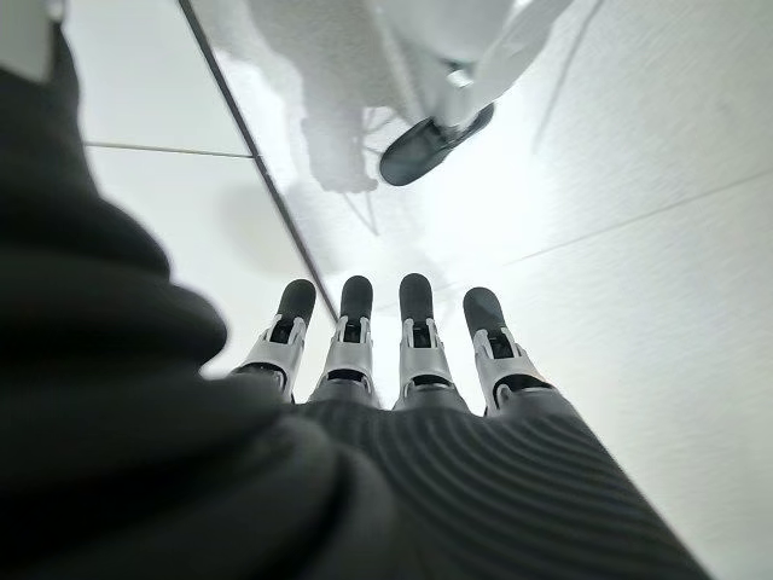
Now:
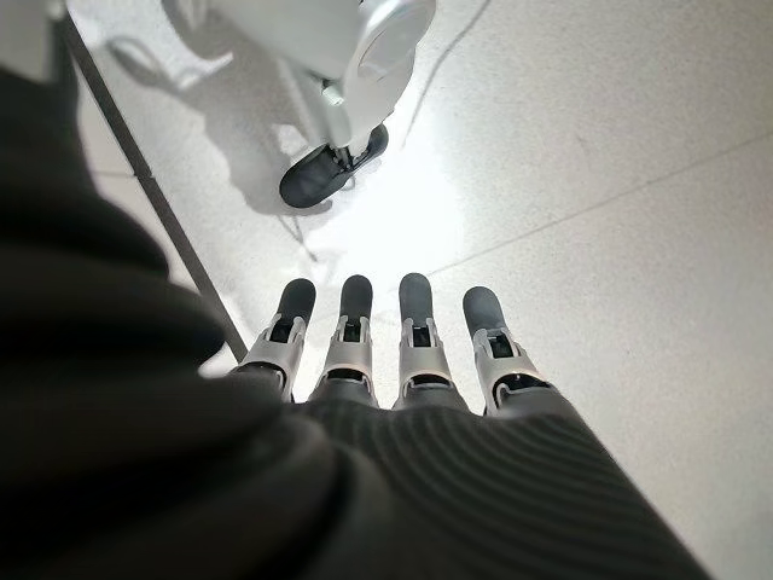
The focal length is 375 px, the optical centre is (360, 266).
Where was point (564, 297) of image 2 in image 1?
[690, 285]
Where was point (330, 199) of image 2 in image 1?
[425, 176]
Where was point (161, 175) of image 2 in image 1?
[267, 155]
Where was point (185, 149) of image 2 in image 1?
[290, 129]
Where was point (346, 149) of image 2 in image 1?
[455, 127]
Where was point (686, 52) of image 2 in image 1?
out of view
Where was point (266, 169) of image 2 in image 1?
[365, 147]
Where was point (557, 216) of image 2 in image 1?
[689, 193]
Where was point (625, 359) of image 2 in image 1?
[757, 356]
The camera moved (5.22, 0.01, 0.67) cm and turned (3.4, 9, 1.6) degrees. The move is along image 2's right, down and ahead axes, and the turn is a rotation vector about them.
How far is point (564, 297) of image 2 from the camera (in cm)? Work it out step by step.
Same point in image 1: (690, 285)
Lens distortion: too large to triangulate
Depth ≈ 60.1 cm
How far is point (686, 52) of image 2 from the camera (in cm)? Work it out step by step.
Same point in image 1: out of view, so can't triangulate
Depth ≈ 55.6 cm
